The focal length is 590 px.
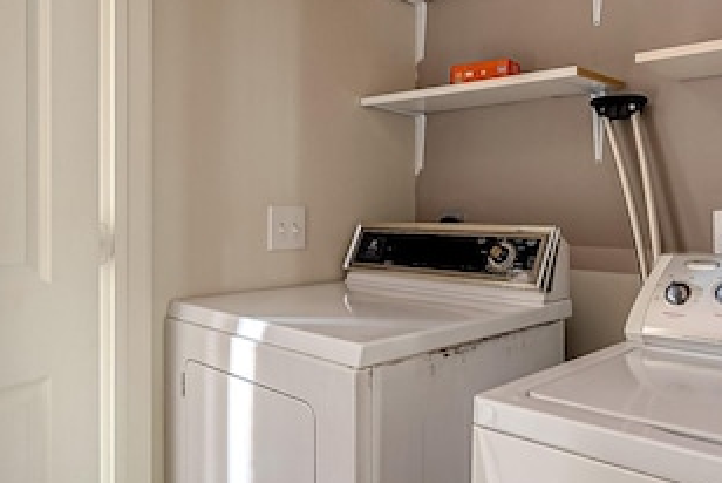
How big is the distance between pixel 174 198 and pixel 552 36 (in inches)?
50.8

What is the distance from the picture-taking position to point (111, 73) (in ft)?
4.94

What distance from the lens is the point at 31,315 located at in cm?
135

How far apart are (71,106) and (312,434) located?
901mm

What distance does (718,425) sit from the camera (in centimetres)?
78

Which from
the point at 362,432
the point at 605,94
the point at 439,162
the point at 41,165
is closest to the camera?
the point at 362,432

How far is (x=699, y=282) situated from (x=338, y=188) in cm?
120

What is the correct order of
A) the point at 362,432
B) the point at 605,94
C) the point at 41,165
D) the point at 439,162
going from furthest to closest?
the point at 439,162, the point at 605,94, the point at 41,165, the point at 362,432

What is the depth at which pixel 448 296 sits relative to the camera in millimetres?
1681

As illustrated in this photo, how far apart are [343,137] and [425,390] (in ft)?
3.61

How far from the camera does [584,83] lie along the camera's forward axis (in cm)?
165

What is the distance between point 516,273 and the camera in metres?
1.55

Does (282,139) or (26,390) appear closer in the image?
(26,390)

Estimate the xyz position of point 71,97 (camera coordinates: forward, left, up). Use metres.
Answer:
(1.40, 0.64, 0.33)

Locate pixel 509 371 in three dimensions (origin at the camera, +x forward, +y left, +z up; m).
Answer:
(1.41, -0.36, -0.31)

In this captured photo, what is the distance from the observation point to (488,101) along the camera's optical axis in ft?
6.57

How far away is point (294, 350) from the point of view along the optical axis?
126cm

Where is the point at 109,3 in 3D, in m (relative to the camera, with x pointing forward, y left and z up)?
(1.50, 0.60, 0.58)

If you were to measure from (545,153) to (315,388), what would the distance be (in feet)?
3.80

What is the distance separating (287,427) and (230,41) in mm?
1126

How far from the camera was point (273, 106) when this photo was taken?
189 centimetres

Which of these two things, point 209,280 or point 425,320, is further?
point 209,280

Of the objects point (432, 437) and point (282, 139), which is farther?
point (282, 139)
